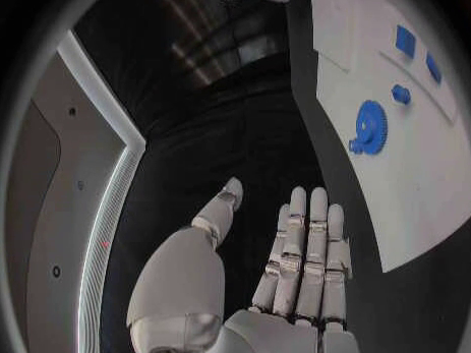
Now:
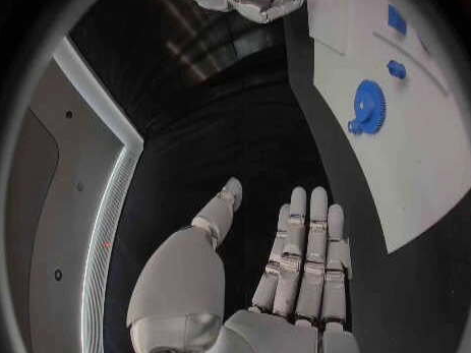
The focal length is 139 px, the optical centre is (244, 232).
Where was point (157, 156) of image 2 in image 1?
[158, 158]
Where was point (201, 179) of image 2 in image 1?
[202, 184]
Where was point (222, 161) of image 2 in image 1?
[223, 167]
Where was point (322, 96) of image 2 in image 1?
[325, 110]
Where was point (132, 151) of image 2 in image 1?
[134, 151]
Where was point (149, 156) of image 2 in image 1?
[150, 157]
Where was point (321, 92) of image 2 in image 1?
[324, 105]
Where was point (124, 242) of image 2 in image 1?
[124, 242]
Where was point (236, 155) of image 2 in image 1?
[237, 161]
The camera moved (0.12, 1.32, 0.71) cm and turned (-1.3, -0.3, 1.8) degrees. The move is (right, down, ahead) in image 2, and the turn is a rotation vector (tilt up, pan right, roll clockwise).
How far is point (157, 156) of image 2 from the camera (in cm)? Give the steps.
Same point in image 1: (158, 158)
Lens distortion: too large to triangulate
Depth ~ 126.1 cm
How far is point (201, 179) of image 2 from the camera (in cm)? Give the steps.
Same point in image 1: (202, 184)
Lens distortion: too large to triangulate
Depth ~ 96.1 cm
